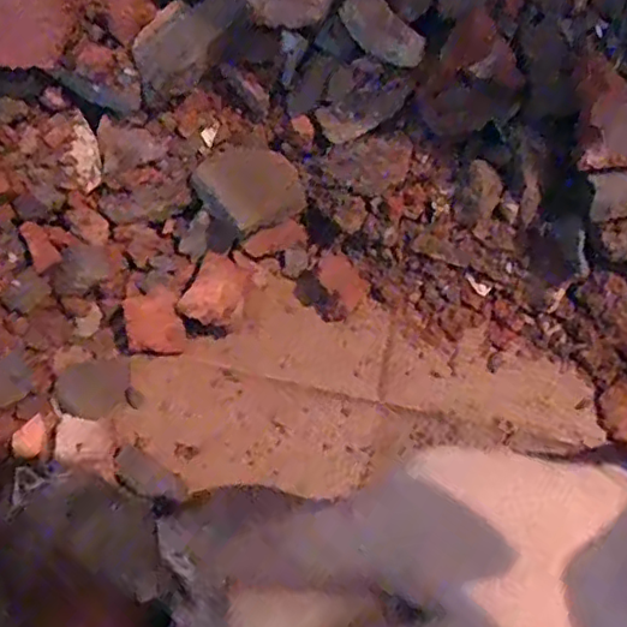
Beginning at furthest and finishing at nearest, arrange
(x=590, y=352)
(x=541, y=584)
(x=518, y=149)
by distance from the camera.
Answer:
1. (x=590, y=352)
2. (x=518, y=149)
3. (x=541, y=584)

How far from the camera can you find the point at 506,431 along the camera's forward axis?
1.829 feet

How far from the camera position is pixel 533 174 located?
0.519 meters

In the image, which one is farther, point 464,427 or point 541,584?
point 464,427

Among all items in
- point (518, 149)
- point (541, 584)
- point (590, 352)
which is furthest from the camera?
point (590, 352)

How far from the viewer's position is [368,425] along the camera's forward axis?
0.551 m

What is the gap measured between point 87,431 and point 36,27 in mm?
285

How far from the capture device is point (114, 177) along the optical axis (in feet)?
1.729

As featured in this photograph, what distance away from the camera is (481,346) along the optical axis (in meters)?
0.580

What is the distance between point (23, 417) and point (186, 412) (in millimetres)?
119

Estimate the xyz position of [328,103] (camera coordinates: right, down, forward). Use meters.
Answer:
(0.012, -0.165, 0.530)

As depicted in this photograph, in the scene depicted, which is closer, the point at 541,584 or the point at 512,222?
the point at 541,584

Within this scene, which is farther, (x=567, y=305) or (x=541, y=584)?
(x=567, y=305)

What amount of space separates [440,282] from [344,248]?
3.36 inches

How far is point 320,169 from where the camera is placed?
554mm

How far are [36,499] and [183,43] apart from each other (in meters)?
0.344

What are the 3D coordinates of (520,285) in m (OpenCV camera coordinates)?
(0.168, -0.024, 0.570)

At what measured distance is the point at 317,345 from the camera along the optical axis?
569mm

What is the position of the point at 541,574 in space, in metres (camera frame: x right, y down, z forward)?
(0.080, 0.090, 0.262)

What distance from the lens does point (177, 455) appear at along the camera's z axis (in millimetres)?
539

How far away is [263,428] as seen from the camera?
0.549m

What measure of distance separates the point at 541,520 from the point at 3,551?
15.70 inches

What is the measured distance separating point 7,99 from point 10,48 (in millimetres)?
54
